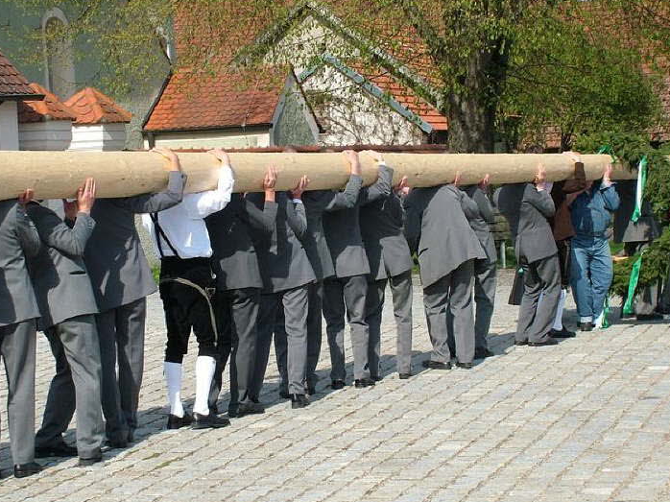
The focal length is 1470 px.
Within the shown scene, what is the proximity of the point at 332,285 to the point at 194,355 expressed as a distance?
279cm

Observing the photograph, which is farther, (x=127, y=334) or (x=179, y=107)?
(x=179, y=107)

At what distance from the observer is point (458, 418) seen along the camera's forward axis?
404 inches

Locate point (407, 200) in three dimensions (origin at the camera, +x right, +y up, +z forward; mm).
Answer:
(646, 453, 13127)

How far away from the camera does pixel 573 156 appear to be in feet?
48.7

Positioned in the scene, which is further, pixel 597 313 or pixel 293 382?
pixel 597 313

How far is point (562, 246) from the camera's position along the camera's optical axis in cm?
1479

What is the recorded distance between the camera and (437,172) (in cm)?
1285

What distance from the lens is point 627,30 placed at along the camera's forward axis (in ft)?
85.3

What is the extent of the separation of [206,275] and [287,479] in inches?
82.7

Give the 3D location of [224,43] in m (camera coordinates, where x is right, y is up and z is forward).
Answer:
(-1.96, 3.66, 26.04)

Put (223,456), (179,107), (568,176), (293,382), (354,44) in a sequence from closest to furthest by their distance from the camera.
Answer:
(223,456), (293,382), (568,176), (354,44), (179,107)

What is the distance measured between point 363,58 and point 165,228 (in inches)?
635

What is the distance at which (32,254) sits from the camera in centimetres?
870

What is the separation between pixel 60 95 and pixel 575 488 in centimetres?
2734

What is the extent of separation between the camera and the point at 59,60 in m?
33.8

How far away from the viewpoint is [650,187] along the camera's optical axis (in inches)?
611

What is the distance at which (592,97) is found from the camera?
93.1ft

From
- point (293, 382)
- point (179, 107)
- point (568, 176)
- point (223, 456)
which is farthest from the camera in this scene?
point (179, 107)

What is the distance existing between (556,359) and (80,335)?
18.1 feet

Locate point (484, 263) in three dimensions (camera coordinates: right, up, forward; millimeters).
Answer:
(1375, -115, 13570)

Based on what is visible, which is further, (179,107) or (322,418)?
(179,107)

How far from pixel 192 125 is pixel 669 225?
21.4 m
